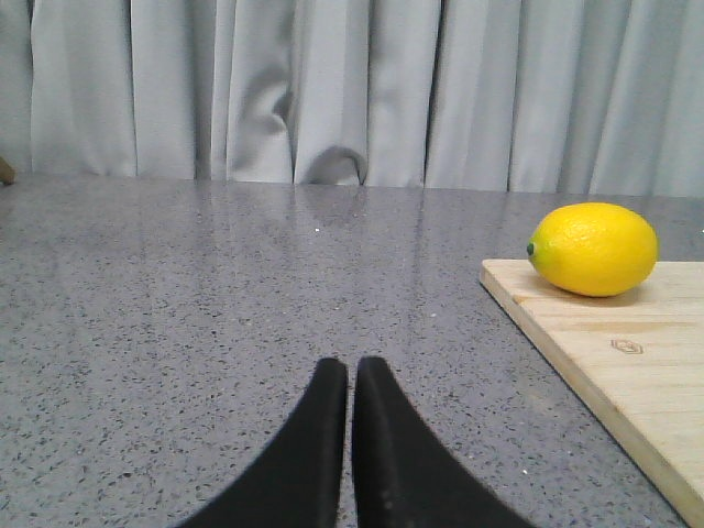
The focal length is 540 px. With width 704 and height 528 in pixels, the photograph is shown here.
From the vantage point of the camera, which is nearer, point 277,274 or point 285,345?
point 285,345

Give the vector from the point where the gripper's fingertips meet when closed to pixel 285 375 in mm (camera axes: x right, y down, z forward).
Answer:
(-36, 39, 177)

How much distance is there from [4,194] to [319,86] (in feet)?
1.239

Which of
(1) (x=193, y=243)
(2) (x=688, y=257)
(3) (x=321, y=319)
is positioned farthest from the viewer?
(2) (x=688, y=257)

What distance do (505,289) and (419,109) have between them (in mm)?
391

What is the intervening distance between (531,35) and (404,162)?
22.9 cm

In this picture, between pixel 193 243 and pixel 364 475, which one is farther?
pixel 193 243

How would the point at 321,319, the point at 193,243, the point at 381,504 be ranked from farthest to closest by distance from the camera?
the point at 193,243 > the point at 321,319 > the point at 381,504

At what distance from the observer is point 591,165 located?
2.529 ft

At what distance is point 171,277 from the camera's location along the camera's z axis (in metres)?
0.409

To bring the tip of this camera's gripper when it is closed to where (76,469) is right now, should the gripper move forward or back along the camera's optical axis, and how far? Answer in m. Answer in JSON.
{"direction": "forward", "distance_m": 0.106}

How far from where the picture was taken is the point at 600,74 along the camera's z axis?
2.399 ft

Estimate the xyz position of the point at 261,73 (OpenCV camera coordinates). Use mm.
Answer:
(-115, -212, 684)

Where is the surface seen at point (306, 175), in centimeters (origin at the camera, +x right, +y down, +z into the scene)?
(-6.2, -9.0, 72.8)

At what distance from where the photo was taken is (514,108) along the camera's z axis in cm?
74.1

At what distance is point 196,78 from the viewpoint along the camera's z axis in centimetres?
68.7

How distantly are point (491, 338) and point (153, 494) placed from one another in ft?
0.708

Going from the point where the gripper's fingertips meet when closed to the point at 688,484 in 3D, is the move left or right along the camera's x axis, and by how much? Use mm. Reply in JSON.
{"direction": "right", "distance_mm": 130}

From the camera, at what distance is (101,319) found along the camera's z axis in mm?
342

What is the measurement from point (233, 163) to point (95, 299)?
376 millimetres

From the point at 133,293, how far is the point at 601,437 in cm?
30.2

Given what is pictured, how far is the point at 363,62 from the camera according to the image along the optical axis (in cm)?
69.1

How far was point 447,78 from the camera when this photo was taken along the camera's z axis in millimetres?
704

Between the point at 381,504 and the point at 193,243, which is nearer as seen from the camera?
the point at 381,504

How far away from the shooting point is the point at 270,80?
694mm

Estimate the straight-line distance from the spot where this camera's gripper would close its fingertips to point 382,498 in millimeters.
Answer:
45

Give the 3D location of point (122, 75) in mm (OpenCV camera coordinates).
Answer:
(-278, -201, 660)
